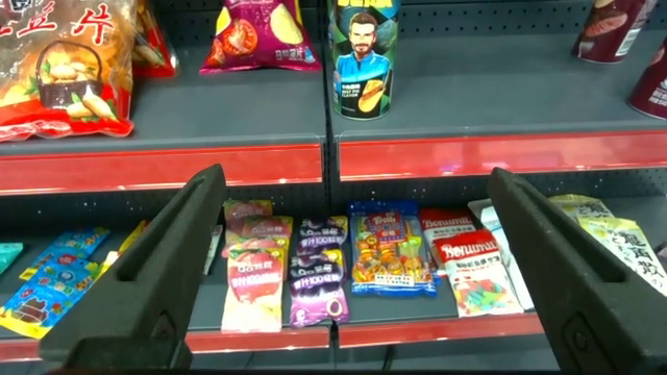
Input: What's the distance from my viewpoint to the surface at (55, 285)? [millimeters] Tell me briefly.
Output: From the viewpoint of this photo, the surface at (55, 285) is 691 mm away.
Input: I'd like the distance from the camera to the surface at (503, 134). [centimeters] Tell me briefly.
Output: The distance from the camera to the surface at (503, 134) is 34.5 cm.
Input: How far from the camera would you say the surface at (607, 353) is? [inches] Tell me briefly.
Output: Measured from the camera, the surface at (607, 353) is 2.8 in away.
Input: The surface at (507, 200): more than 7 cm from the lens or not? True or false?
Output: True.
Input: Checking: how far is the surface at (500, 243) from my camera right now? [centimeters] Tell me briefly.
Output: Along the camera's viewing axis, the surface at (500, 243) is 70.3 cm out.
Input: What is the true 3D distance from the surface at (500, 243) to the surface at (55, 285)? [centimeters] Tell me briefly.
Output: The surface at (55, 285) lies at a distance from the surface at (500, 243) of about 92.4 cm.
